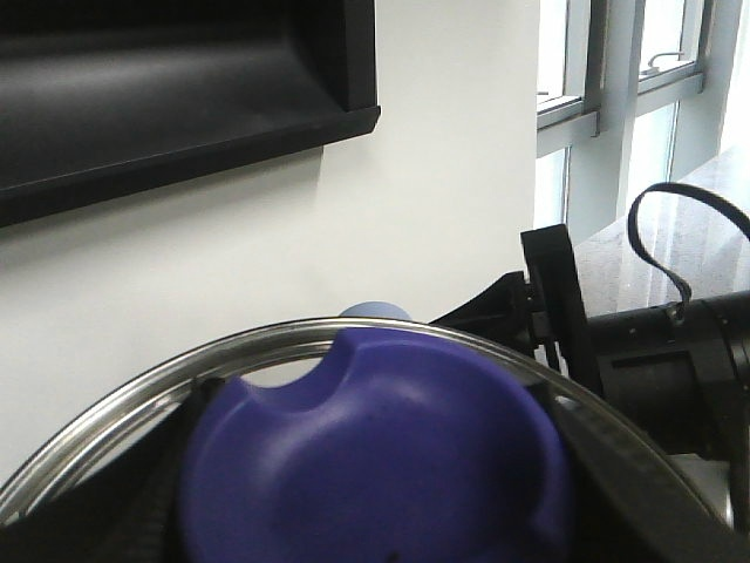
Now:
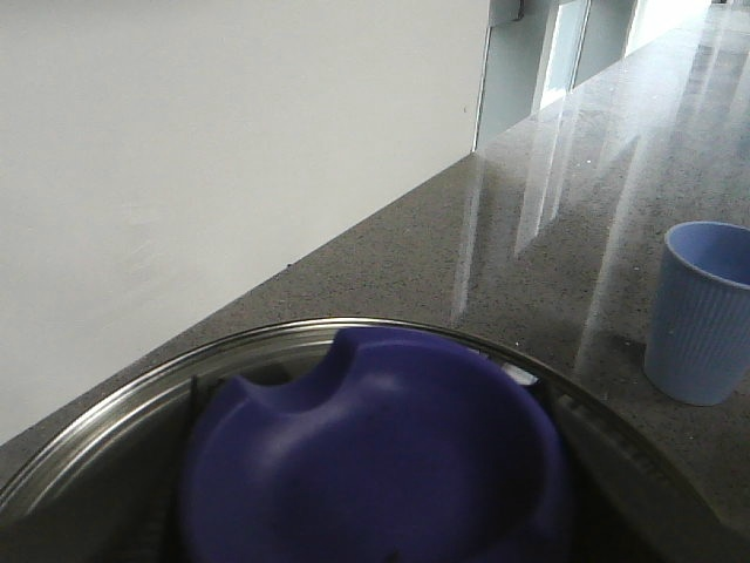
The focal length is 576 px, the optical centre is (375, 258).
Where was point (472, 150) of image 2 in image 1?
hidden
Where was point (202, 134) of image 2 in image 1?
[305, 294]
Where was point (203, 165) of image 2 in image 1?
[305, 315]
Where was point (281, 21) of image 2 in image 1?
[359, 213]
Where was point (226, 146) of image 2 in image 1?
[321, 299]
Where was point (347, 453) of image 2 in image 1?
moved
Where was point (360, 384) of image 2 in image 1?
moved
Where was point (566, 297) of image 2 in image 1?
hidden
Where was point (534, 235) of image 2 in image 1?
hidden
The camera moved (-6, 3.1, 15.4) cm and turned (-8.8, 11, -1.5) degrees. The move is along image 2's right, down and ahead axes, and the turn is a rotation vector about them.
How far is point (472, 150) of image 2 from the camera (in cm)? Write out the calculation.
In image 1: hidden, so can't triangulate
Depth by eye ≈ 78.5 cm
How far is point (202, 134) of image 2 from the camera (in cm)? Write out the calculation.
In image 1: (305, 294)
Lens distortion: small
Without the rotation = (305, 294) rotated by (8.8, -11, 1.5) degrees = (188, 201)
Parallax in y = 201 - 134 = 67 px
Pixels from centre = 201 - 258 = -57 px
Depth = (focal length × move down - pixels from centre × move ahead) / parallax = (576 × 3.1 - (-57) × 15.4) / 67 = (1785.6 - (-877.8)) / 67 = 2663.4 / 67 = 39.8 cm
